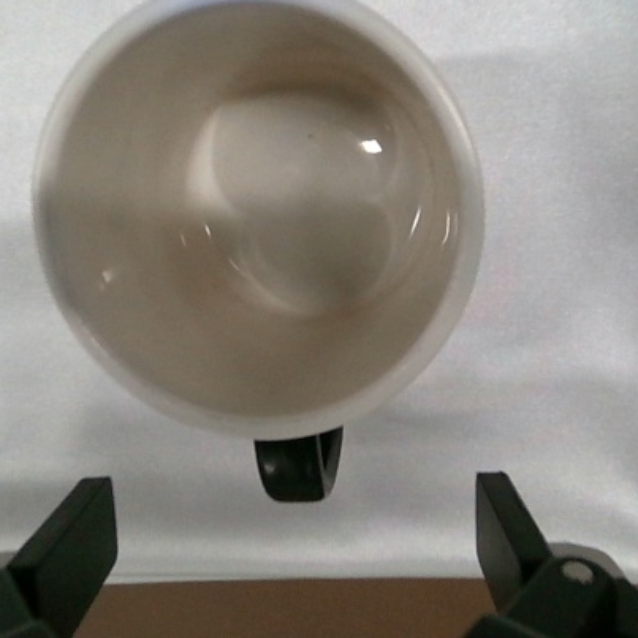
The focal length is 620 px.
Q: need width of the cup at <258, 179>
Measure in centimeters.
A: 10.7
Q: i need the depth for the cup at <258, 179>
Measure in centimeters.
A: 20.6
